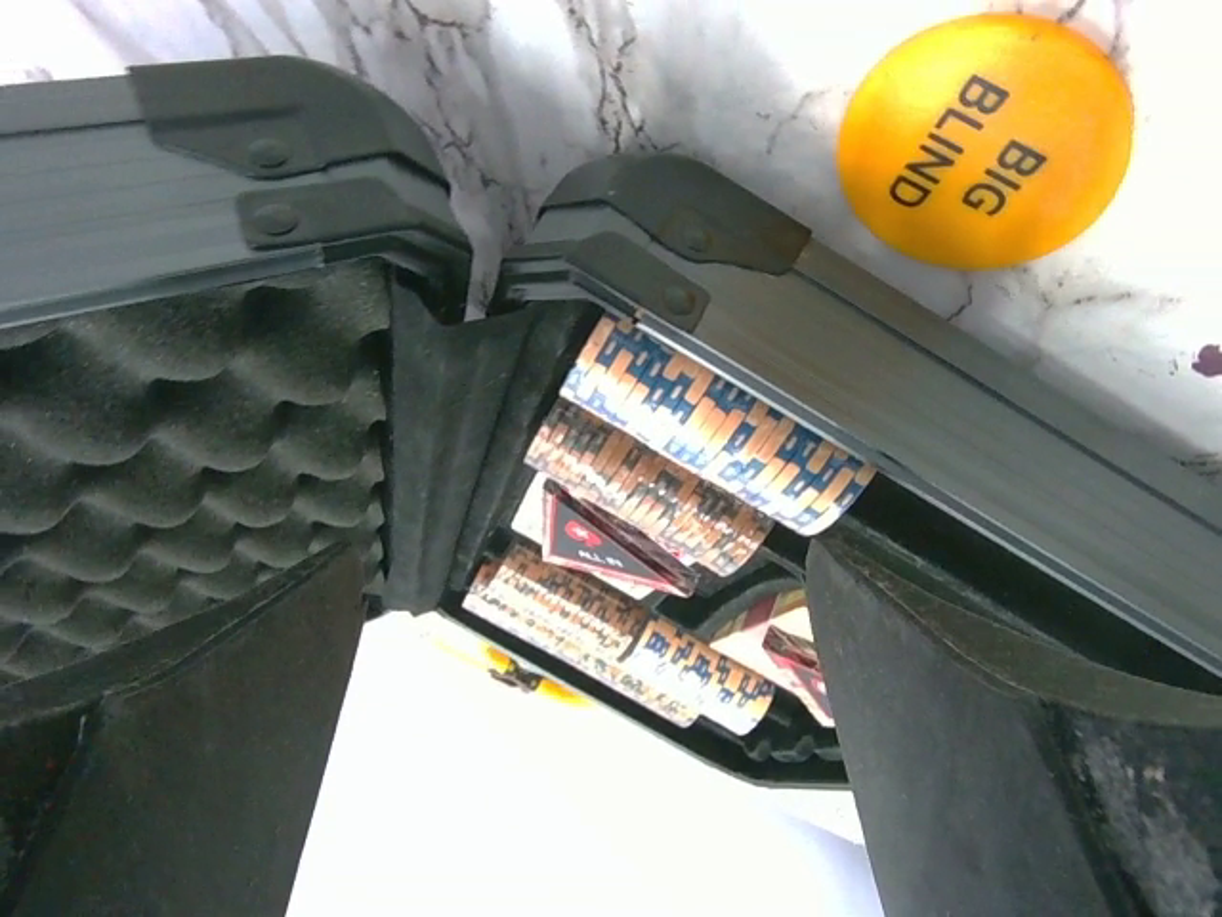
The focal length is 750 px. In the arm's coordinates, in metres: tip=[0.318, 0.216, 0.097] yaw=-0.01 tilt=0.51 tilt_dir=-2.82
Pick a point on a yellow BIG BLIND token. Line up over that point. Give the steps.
Yellow BIG BLIND token: at (986, 138)
Spot straight below the gripper: (665, 426)
Offset right in the image ~ 0.038 m
Offset up in the image ~ 0.054 m
Image right, in the arm's axes = (cos(yaw), sin(yaw)) = (cos(-0.01), sin(-0.01)) = (1.000, -0.010)
Image up, in the arm's axes = (-sin(yaw), cos(yaw)) = (0.010, 1.000)
Move = offset right * image right + offset up * image up = 0.038 * (1.000, -0.010) + 0.054 * (0.010, 1.000) = (0.039, 0.054) m
New position = tip + move = (0.318, 0.216) + (0.039, 0.054) = (0.357, 0.270) m
Distance to move = sqrt(0.039**2 + 0.054**2) = 0.067 m
Lined up before the move (within 0.02 m)? 0.067 >= 0.02, so no
